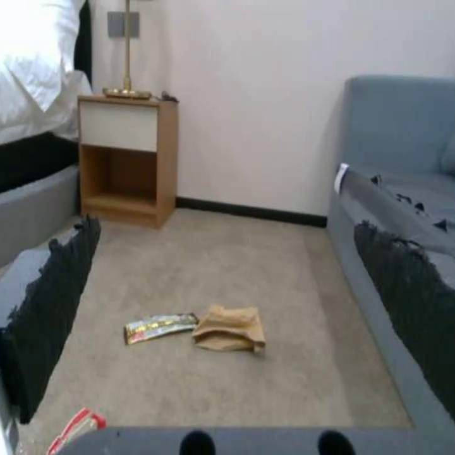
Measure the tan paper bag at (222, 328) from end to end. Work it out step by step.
Real size ≈ 17.1 cm
Opposite edges: (195, 328), (262, 328)
Size in the image = 262 - 195 = 67 px
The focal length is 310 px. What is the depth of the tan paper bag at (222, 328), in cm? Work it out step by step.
Distance from the camera = focal length × real size / size in the image = 310 × 17.1 / 67 = 79.1 cm
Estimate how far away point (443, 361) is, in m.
0.081
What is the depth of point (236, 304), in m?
0.968
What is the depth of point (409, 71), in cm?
139.5
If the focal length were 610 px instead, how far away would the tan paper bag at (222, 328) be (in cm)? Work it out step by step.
Distance from the camera = focal length × real size / size in the image = 610 × 17.1 / 67 = 155.7 cm
